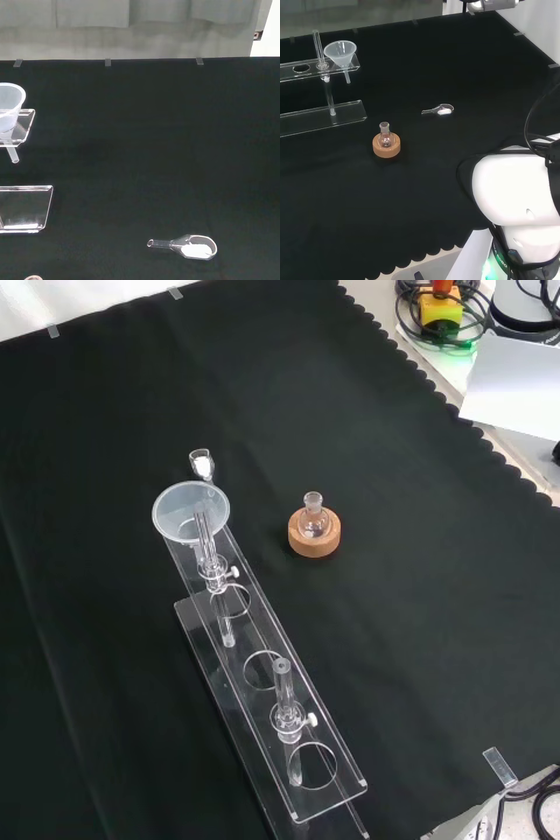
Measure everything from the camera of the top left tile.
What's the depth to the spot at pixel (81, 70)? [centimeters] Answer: Looks like 99.5 centimeters.
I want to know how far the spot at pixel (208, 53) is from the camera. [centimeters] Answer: It's roughly 132.3 centimeters from the lens.
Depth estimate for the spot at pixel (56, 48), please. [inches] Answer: Looks like 48.4 inches.
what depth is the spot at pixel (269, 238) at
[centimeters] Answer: Close to 58.8 centimeters.
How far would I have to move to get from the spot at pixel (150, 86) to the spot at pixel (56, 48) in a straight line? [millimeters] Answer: Looks like 462 millimeters.
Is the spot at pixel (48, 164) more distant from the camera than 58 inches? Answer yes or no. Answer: no
